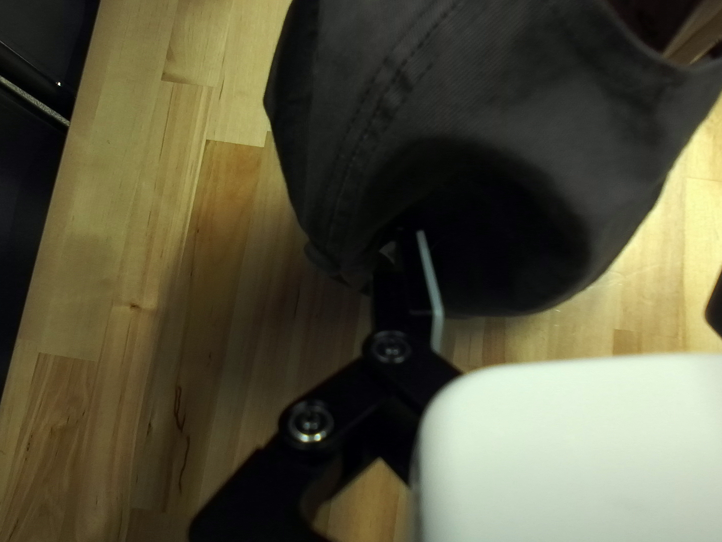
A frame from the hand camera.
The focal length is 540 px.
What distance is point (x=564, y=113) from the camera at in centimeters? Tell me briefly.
Maybe 12.1 centimetres.
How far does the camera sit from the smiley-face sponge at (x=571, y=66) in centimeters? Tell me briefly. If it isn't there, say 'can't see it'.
can't see it
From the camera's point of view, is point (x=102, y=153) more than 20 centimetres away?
yes
